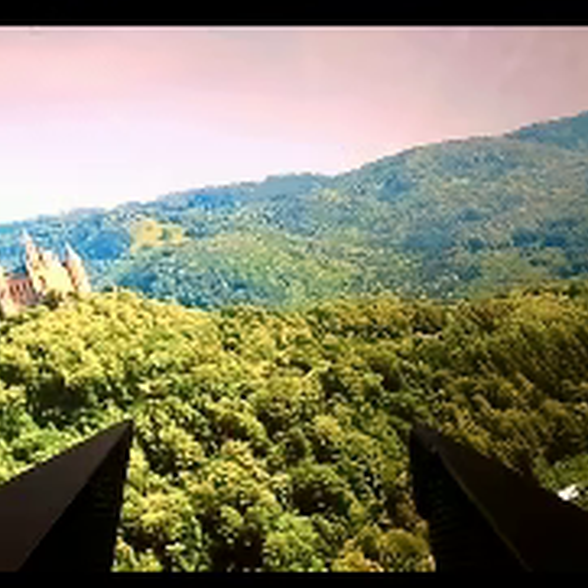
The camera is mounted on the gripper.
Prompt: Under 1.1 meters from the camera, the spot at column 443, row 245?
Response: yes

Prompt: Under 0.38 meters from the camera, the spot at column 4, row 342?
Response: no

Prompt: Under 0.3 meters from the camera, the spot at column 203, row 125?
Response: no

Prompt: Under 0.4 meters from the camera, the spot at column 219, row 332?
Response: no

